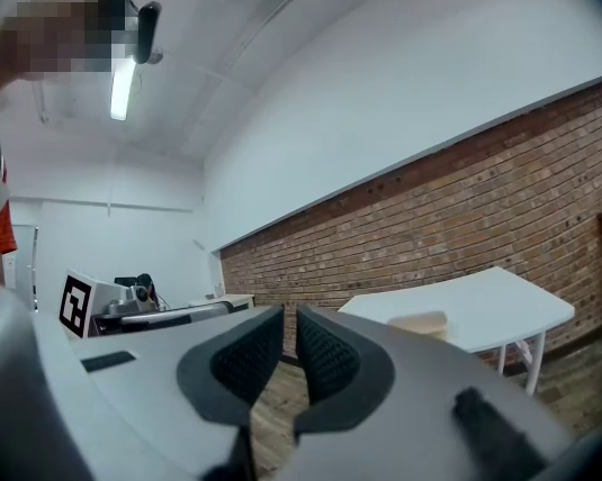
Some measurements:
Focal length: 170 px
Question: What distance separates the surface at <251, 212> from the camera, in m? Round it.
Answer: 1.73 meters

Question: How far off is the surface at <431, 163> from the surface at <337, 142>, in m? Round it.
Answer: 0.64 meters

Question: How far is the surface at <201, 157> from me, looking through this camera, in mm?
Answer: 2610 millimeters

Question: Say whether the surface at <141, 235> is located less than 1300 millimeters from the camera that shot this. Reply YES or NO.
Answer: NO

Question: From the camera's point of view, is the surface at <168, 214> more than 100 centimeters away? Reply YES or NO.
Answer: YES

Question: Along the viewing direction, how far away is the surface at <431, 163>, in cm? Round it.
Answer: 84 centimeters

